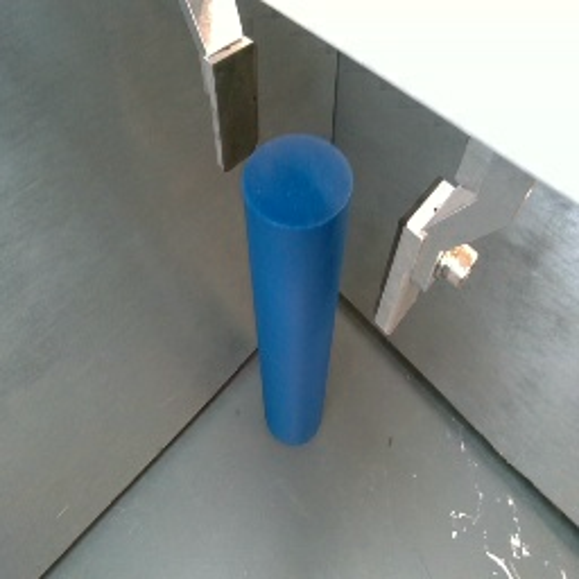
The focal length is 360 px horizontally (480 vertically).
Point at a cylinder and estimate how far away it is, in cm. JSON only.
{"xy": [297, 188], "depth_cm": 12.6}
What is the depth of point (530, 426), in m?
0.21
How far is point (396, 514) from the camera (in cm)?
21.4
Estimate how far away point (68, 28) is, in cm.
19.5
